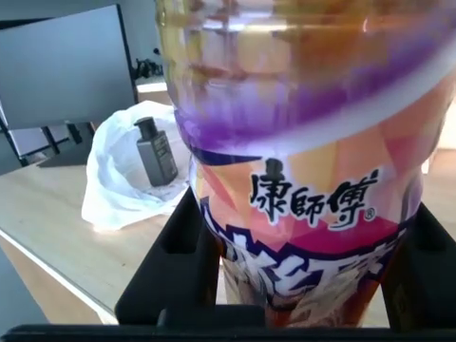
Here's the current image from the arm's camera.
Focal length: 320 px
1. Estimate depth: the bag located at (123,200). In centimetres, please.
55.5 cm.
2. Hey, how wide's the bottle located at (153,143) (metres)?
0.057 m.
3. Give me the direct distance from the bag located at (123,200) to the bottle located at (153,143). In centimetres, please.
12.2 cm.
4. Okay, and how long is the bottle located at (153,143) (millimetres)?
137 mm.
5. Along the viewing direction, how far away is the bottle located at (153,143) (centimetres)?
60.8 cm.
